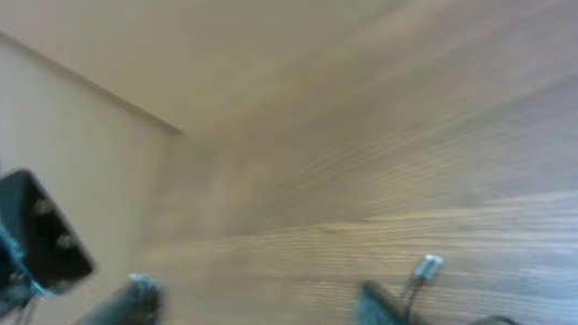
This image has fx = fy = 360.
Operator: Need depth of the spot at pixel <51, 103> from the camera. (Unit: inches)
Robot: 35.8
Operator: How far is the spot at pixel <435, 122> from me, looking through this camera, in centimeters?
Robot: 45.3
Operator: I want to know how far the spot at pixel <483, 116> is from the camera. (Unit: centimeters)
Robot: 41.1
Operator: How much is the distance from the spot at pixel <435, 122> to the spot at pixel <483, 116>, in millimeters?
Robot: 55
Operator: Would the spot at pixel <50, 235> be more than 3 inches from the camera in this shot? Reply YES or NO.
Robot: YES
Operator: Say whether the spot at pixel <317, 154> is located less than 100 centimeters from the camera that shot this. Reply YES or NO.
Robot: YES
